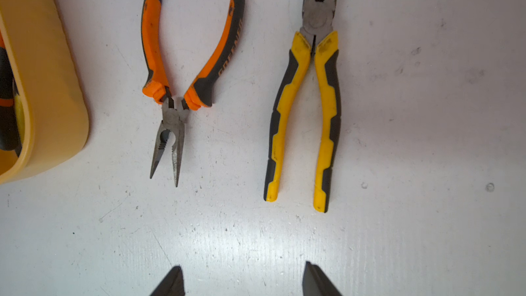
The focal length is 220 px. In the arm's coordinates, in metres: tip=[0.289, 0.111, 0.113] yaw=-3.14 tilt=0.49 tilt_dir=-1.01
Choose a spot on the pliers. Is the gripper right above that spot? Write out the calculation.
Pliers: pixel (315, 41)
Where the gripper would land: (283, 207)
Gap right in the picture ≈ 0.024 m
Gap up in the picture ≈ 0.125 m
Picture right, in the arm's axes = (cos(yaw), sin(yaw)) = (cos(-3.14), sin(-3.14)) = (-1.000, -0.002)
Picture up, in the arm's axes = (-sin(yaw), cos(yaw)) = (0.002, -1.000)
Move = gap right × picture right + gap up × picture up = 0.024 × (-1.000, -0.002) + 0.125 × (0.002, -1.000) = (-0.024, -0.125) m
New position = tip + move = (0.289, 0.111) + (-0.024, -0.125) = (0.265, -0.014) m
Distance to move = √((-0.024)² + (-0.125)²) = 0.127 m
Lined up (within 0.02 m)? 0.127 ≥ 0.02, so no
